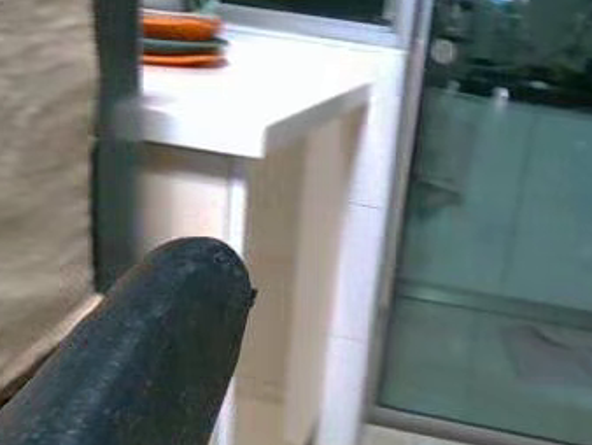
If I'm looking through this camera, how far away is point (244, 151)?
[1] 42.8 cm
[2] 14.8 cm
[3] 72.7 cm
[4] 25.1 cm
[3] 72.7 cm
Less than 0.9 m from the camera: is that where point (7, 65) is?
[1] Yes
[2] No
[1] Yes
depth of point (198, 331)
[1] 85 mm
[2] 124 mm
[1] 85 mm
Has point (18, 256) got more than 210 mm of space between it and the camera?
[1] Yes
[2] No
[1] Yes
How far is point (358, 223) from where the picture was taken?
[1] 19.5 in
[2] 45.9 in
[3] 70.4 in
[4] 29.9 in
[2] 45.9 in
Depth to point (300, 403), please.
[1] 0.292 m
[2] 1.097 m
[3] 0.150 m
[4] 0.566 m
[2] 1.097 m
